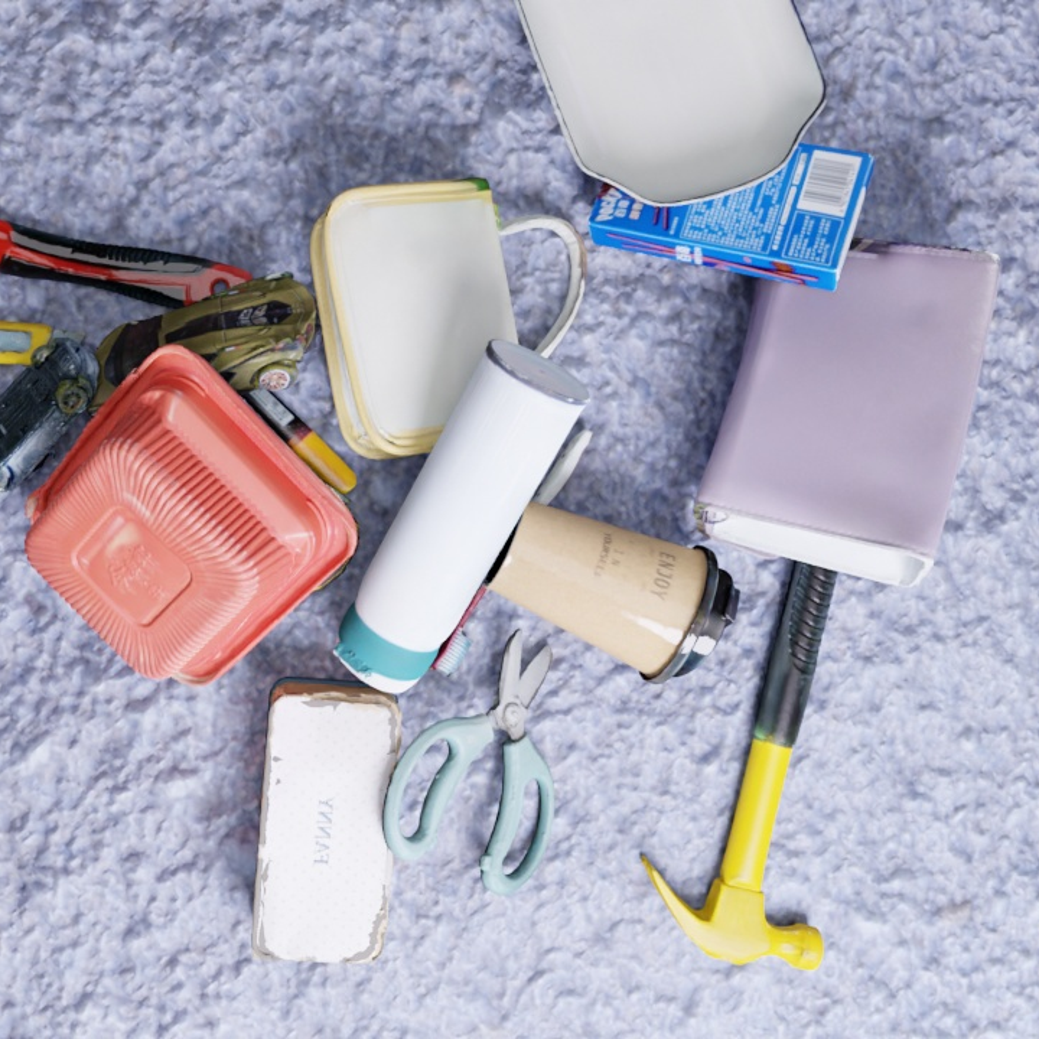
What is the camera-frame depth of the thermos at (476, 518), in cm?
79.5
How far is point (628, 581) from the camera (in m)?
0.778
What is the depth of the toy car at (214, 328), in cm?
80.3
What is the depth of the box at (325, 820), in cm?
83.1
